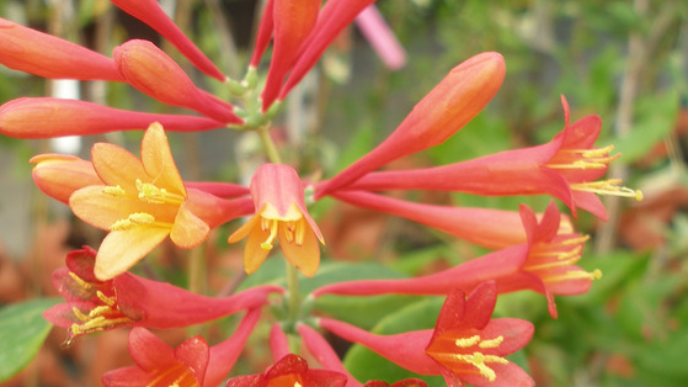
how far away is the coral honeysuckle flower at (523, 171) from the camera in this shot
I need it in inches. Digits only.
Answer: 6.4
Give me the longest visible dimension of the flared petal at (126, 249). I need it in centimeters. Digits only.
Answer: 1.2
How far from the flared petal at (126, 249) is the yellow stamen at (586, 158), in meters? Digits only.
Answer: 0.084
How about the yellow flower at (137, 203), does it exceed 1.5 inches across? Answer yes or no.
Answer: No
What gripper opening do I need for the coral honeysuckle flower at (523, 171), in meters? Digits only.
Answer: 0.018
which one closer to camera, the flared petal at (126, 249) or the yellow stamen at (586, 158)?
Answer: flared petal
